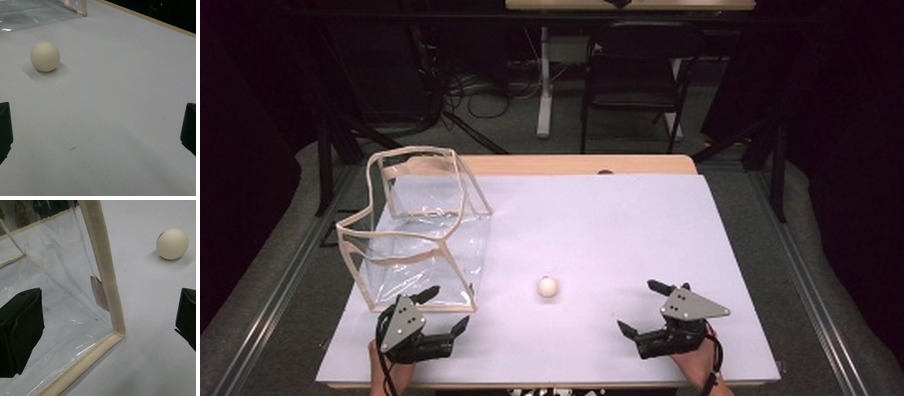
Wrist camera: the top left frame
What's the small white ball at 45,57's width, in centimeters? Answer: ~3.9 centimeters.
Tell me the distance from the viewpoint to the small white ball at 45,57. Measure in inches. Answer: ~9.0 inches.
